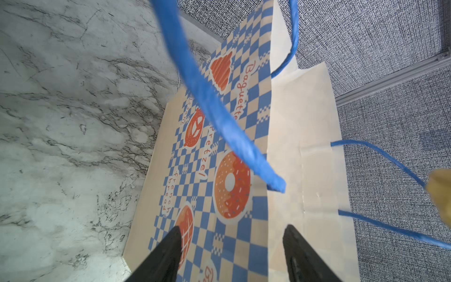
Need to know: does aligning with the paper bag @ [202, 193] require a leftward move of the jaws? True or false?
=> True.
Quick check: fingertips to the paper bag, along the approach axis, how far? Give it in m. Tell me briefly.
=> 0.043 m or so.
